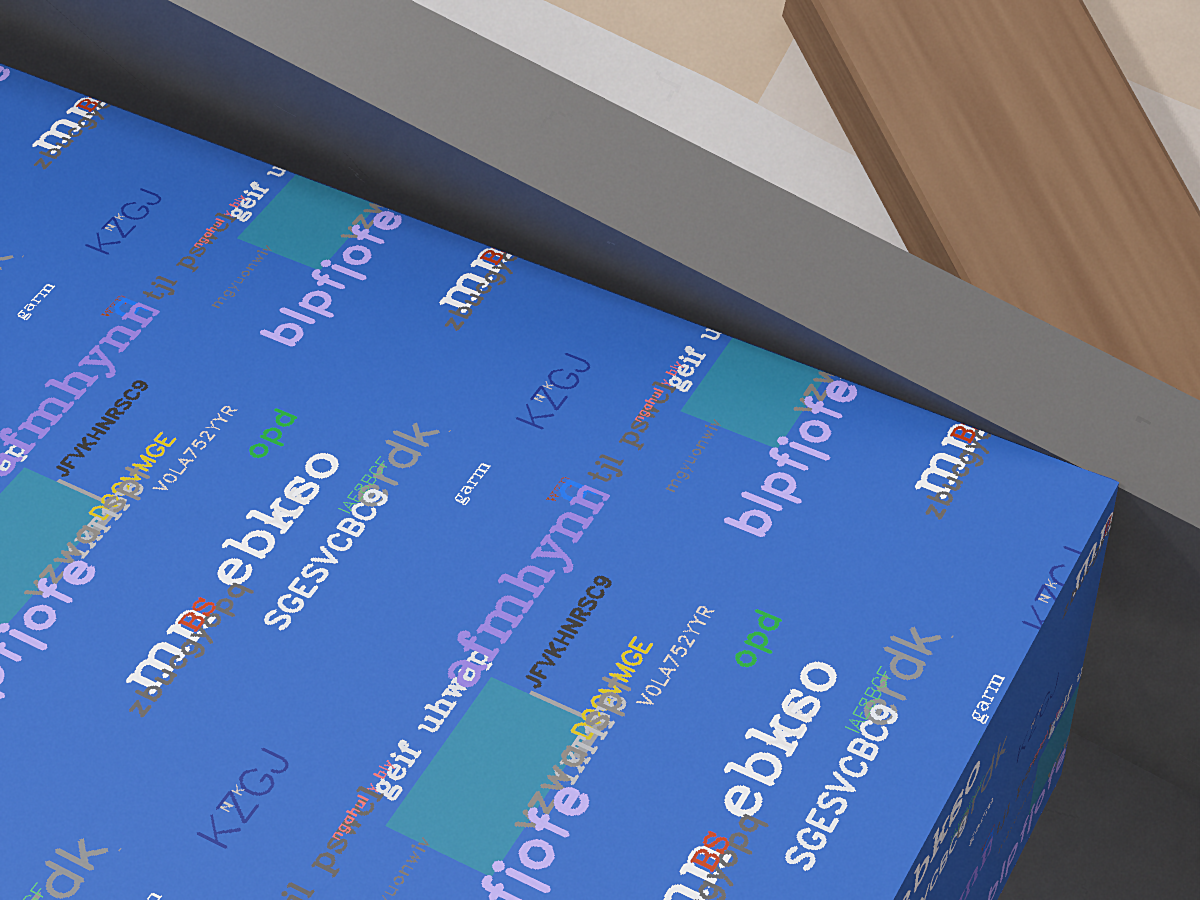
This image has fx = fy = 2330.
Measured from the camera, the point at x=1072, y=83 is 38.6 cm away.
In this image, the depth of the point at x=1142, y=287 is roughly 38.0 cm.
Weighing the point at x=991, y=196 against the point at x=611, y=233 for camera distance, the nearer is the point at x=611, y=233.
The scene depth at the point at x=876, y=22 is 38.7 cm.
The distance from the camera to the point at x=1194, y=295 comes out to 38.0 cm.
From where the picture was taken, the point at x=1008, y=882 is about 38.4 cm away.
